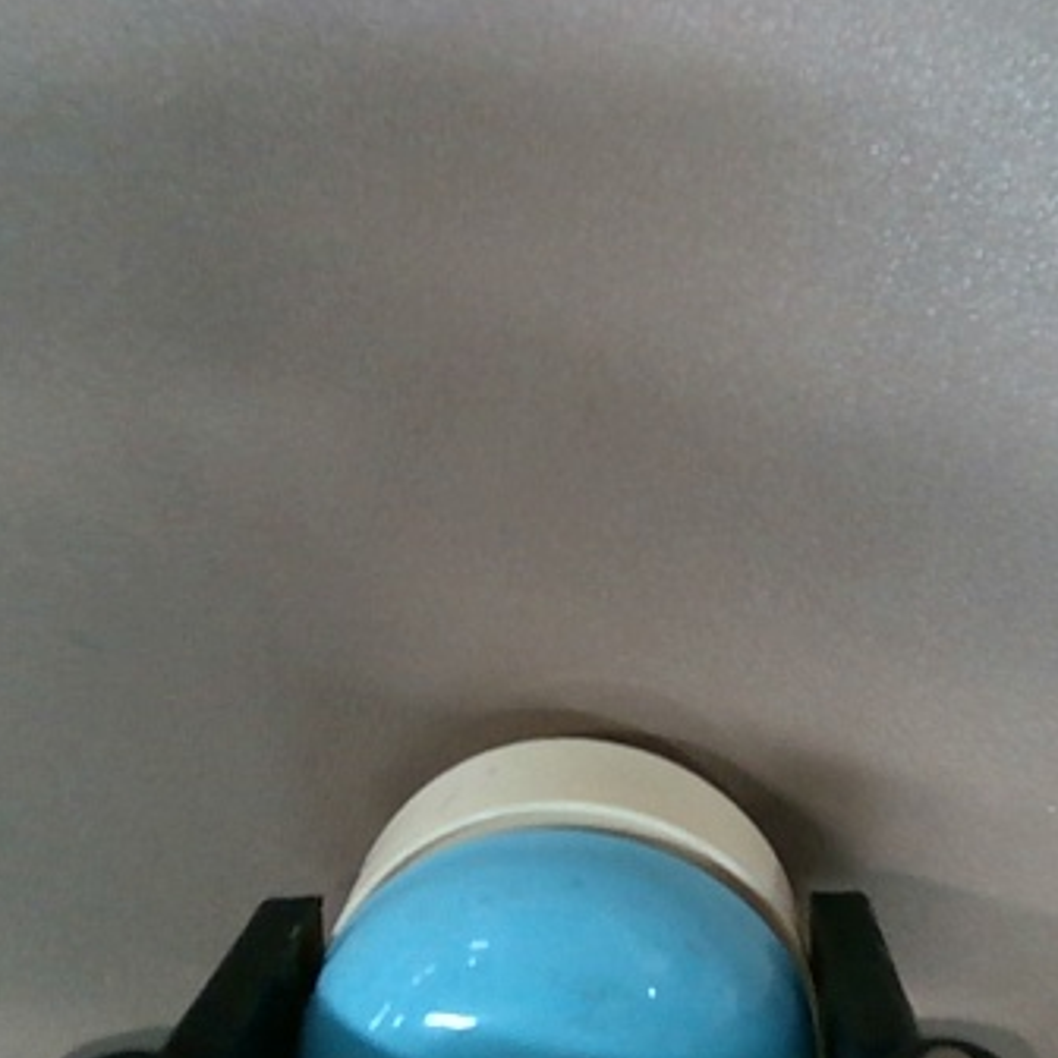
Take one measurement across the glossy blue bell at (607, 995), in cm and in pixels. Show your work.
Real size ≈ 5.5 cm
Edge pixels: (313, 995), (813, 995)
Apparent size = 813 - 313 = 500 px
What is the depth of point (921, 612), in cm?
14.9
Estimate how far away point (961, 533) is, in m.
0.146
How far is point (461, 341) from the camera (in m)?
0.141
